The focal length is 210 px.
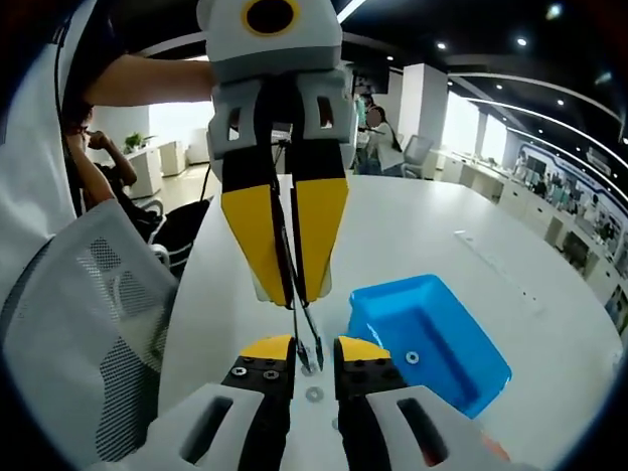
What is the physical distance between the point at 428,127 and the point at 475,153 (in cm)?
187.1

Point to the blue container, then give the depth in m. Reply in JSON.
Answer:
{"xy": [464, 343], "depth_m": 0.167}

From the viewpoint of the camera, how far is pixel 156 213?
730 millimetres

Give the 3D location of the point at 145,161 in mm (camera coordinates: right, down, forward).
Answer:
(-2403, -1076, 2201)

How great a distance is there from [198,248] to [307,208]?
12.73 inches

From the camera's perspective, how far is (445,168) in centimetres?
273.1

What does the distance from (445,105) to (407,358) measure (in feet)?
15.567

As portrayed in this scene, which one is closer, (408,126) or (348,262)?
(348,262)

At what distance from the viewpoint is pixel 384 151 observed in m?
2.036

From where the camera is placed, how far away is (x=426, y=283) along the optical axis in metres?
0.228

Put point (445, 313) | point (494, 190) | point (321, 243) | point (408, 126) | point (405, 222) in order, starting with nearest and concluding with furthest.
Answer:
point (321, 243)
point (445, 313)
point (405, 222)
point (494, 190)
point (408, 126)

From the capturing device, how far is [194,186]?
8.873ft

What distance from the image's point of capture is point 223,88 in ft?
0.325

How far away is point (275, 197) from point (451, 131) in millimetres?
5104

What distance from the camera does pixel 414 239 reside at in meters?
0.402

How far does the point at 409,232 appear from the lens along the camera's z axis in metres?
0.422

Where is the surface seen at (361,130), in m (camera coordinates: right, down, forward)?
(0.440, -0.979, 1.775)

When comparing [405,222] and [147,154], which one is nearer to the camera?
[405,222]
